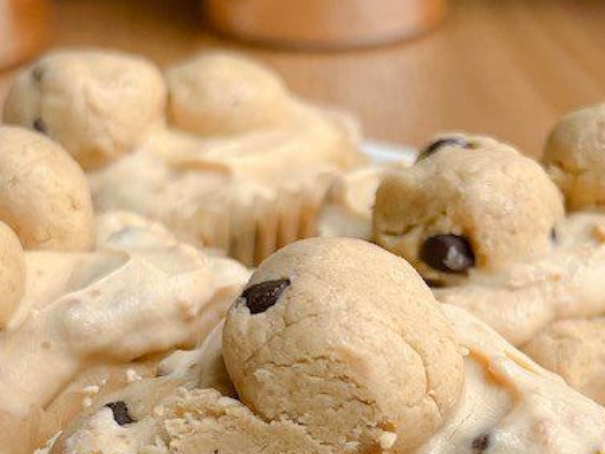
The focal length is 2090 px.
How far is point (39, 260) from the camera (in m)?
0.253
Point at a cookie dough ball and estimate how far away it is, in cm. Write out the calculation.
Pixel: (344, 346)
Edges: (239, 296), (455, 399)
Apparent span = √((455 - 239)² + (399 - 296)²) = 239 px
Physical span ≈ 2.5 cm
Distance = focal length × physical span / apparent span = 2090 × 2.5 / 239 = 21.9 cm
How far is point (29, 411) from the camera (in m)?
0.246
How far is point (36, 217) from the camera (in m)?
0.255
